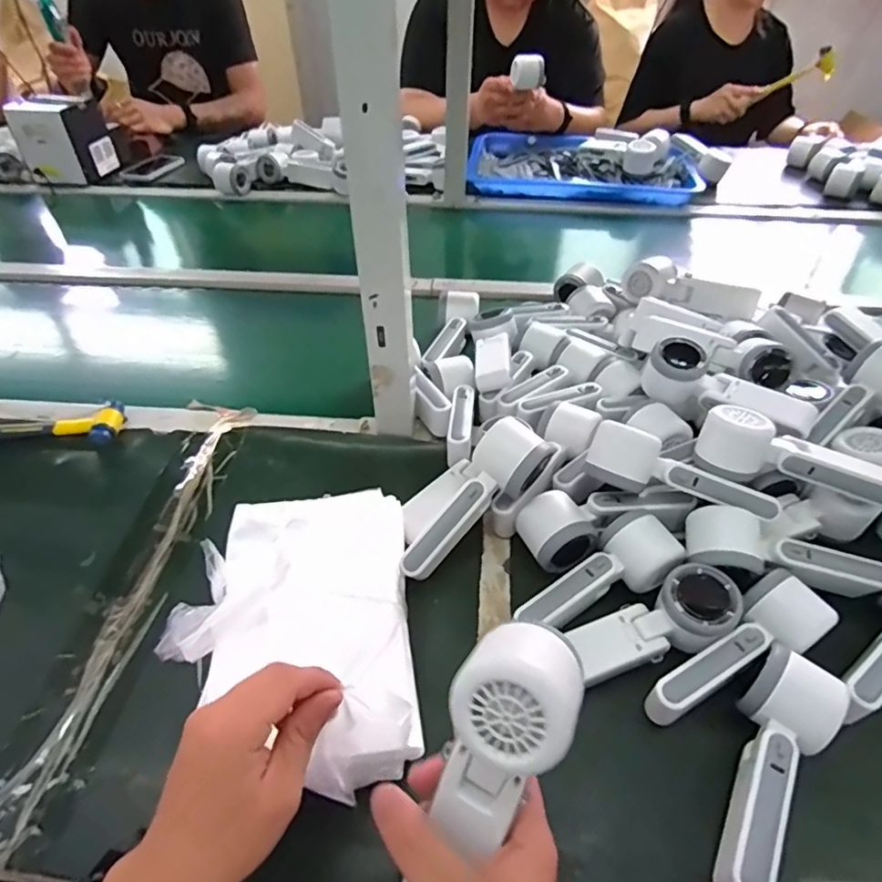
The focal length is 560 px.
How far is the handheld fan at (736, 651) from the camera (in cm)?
43.1
